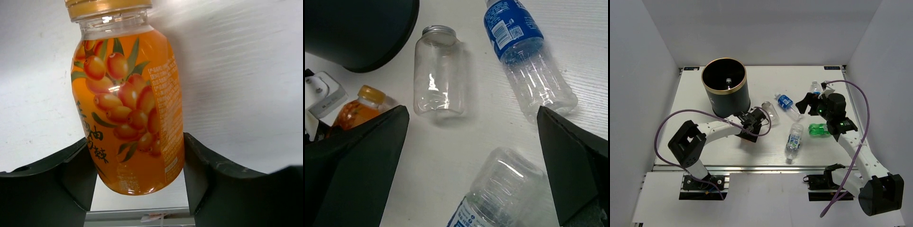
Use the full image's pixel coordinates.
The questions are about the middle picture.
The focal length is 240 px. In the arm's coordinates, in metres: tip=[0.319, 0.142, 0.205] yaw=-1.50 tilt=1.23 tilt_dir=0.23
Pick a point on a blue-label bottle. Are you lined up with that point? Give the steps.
Blue-label bottle: pixel (523, 54)
Going straight down, the gripper lands at: (536, 139)
Gap right in the picture ≈ 0.002 m
Gap up in the picture ≈ 0.096 m
Picture right, in the arm's axes = (cos(yaw), sin(yaw)) = (cos(-1.50), sin(-1.50)) = (0.071, -0.997)
Picture up, in the arm's axes = (-sin(yaw), cos(yaw)) = (0.997, 0.071)
Move = gap right · picture right + gap up · picture up = 0.002 · (0.071, -0.997) + 0.096 · (0.997, 0.071) = (0.096, 0.005) m
Goal = tip + move = (0.319, 0.142) + (0.096, 0.005) = (0.415, 0.147) m
Distance to move = √(0.096² + 0.005²) = 0.096 m
Lined up (within 0.02 m)? 0.096 ≥ 0.02, so no
